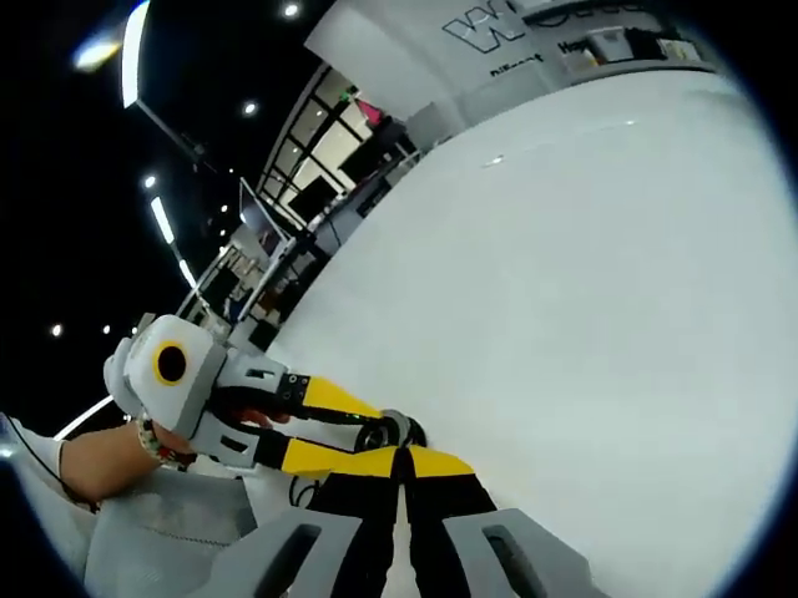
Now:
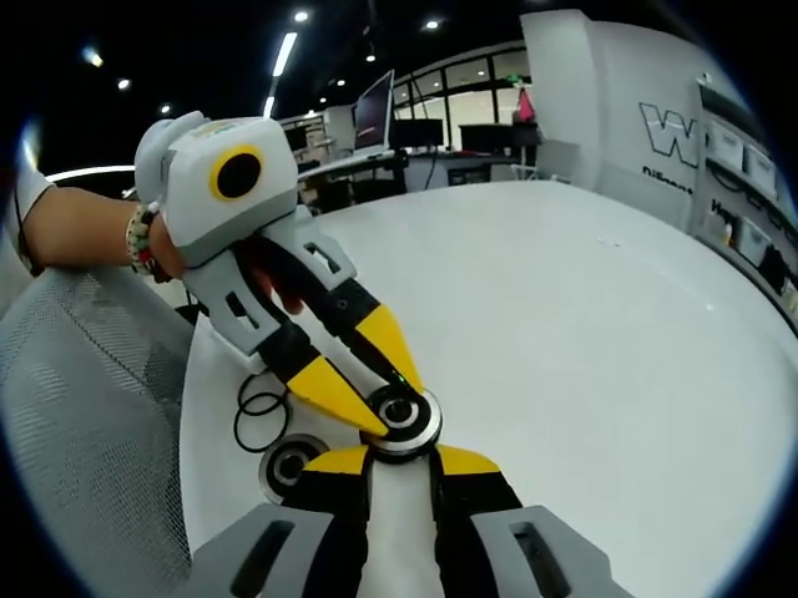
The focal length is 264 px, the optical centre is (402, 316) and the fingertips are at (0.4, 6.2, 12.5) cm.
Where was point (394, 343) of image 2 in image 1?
[337, 396]
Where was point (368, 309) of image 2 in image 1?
[304, 386]
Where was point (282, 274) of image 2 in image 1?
[253, 402]
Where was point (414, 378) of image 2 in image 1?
[367, 409]
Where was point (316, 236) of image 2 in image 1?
[248, 363]
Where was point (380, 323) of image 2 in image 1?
[319, 389]
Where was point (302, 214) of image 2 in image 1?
[233, 355]
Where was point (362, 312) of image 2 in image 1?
[301, 391]
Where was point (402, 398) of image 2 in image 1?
[371, 429]
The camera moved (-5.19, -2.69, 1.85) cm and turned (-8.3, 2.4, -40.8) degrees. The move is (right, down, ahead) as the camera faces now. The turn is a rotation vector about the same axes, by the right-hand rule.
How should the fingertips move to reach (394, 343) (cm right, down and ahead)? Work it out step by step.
Same point in image 1: (337, 396)
Lens distortion: small
With the camera's turn undone = (337, 396) rotated by (8.3, -2.4, 40.8) degrees = (304, 295)
Disparity in x = 304 - 394 = -90 px
Pixels from centre = 304 - 402 = -98 px
Depth = (focal length * move right - pixels from centre * move ahead) / disparity = (264 * (-5.19) - (-98) * 1.85) / (-90) = (-1370.16 - (-181.3)) / (-90) = -1188.86 / (-90) = 13.2 cm
Right of the camera = (x - centre x) * depth / focal length = (394 - 402) * 13.2 / 264 = -0.4 cm
Down from the camera = (y - centre y) * depth / focal length = (343 - 316) * 13.2 / 264 = 1.3 cm
From the fingertips = (right, down, depth) - fingertips = (-0.4, 1.3, 13.2) - (0.4, 6.2, 12.5) = (-0.8, -4.9, 0.7) cm
Between the fingers? no
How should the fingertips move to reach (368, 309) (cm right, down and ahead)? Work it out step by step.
Same point in image 1: (304, 386)
Lens distortion: too large to triangulate
Estimated depth ≈ 13.6 cm
Right of the camera = (x - centre x) * depth / focal length = (368 - 402) * 13.6 / 264 = -1.8 cm
Down from the camera = (y - centre y) * depth / focal length = (309 - 316) * 13.6 / 264 = -0.4 cm
From the fingertips = (right, down, depth) - fingertips = (-1.8, -0.4, 13.6) - (0.4, 6.2, 12.5) = (-2.2, -6.6, 1.1) cm
Between the fingers? no
